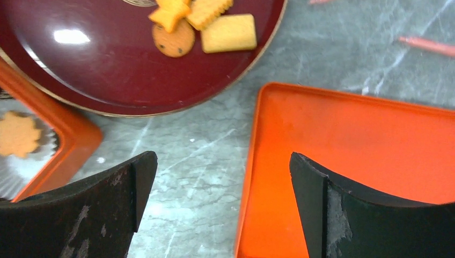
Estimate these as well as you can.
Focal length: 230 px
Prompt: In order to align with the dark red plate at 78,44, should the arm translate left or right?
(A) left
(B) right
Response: A

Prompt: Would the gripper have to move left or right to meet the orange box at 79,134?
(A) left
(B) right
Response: A

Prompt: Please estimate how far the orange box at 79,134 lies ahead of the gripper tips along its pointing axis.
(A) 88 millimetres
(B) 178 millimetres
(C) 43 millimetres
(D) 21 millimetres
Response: C

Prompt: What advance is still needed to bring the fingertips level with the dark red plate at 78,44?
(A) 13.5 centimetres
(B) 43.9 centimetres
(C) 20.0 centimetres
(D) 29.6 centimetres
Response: A

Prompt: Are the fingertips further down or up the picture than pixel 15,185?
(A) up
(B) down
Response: A

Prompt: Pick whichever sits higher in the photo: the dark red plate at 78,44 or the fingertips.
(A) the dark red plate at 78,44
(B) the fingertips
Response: A

